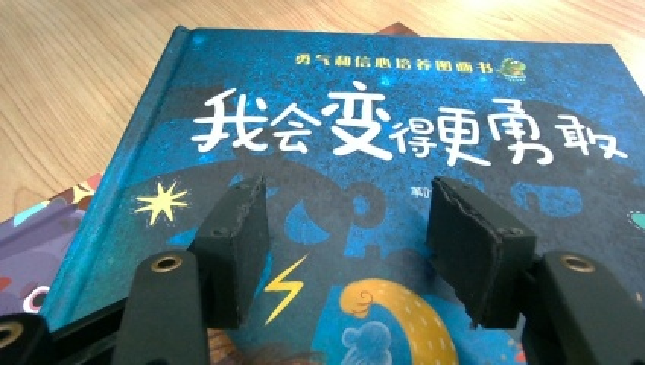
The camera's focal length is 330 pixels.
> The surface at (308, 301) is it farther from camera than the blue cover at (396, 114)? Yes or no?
no
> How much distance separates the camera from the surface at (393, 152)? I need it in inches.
I'd say 5.0 inches.
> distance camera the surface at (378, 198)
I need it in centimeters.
Approximately 11.6 centimeters.
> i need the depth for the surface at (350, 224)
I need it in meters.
Close to 0.111 meters.
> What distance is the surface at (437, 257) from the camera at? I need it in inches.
Estimated at 4.0 inches.
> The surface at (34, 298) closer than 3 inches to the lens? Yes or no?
no
